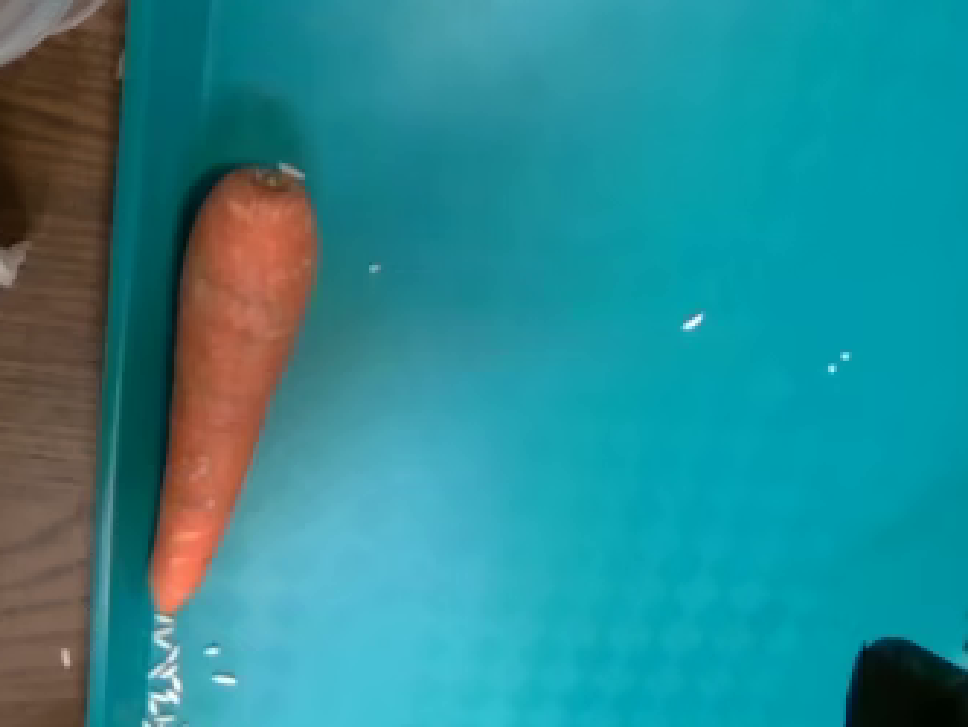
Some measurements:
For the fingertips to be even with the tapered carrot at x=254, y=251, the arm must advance 12.4 cm.
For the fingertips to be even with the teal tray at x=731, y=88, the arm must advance 16.4 cm.
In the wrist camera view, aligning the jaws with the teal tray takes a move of 8.2 cm right and 2.6 cm up.
